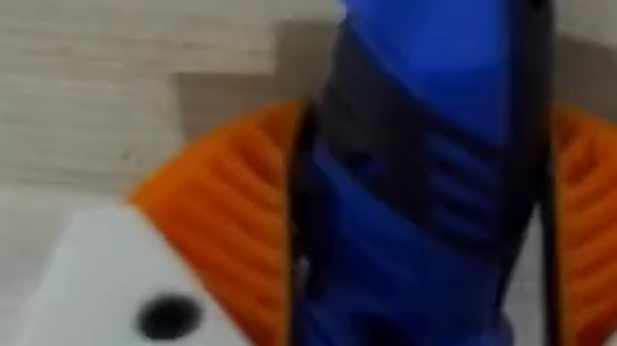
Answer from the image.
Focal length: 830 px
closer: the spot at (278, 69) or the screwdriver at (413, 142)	screwdriver at (413, 142)
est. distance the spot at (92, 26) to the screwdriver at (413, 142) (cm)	8
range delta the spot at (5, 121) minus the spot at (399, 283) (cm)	3
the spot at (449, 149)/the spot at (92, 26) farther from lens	spot at (92, 26)
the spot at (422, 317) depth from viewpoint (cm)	18
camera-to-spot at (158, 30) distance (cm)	19
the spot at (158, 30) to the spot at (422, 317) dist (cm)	9
